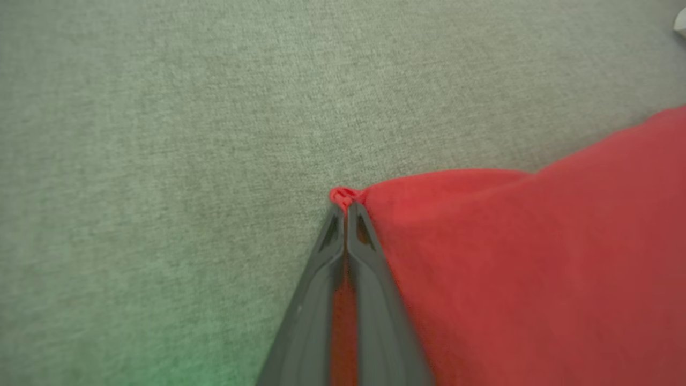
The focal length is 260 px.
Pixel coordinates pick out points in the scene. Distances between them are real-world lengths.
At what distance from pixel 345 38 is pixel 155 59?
0.073 meters

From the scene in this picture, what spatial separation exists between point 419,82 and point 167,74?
9.6cm

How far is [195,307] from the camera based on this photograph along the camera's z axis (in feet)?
0.249

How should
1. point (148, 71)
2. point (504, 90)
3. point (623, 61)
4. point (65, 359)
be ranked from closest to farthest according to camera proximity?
point (65, 359)
point (148, 71)
point (504, 90)
point (623, 61)

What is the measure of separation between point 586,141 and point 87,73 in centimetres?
20.4

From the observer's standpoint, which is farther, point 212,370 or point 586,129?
point 586,129

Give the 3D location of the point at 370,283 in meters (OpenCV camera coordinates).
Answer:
(0.007, 0.021, 0.070)

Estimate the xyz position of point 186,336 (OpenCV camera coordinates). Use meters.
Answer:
(-0.047, 0.039, 0.074)

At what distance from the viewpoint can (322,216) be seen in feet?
0.285

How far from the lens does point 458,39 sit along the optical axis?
0.115 m

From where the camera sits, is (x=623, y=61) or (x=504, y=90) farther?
(x=623, y=61)

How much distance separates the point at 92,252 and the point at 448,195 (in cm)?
11.7

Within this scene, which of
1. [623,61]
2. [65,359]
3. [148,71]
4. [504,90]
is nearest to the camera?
[65,359]

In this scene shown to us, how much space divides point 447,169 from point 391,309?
0.059 metres

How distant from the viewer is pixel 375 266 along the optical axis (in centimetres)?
7.4

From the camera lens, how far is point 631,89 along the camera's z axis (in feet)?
0.421

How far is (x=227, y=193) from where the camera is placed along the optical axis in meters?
0.084

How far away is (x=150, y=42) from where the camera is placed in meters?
0.092

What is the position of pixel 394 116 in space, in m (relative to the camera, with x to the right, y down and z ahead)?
(0.019, -0.034, 0.099)

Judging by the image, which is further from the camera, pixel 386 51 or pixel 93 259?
pixel 386 51

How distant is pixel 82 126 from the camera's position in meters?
0.081

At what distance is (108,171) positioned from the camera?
0.080 metres

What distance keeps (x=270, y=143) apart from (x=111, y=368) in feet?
0.269
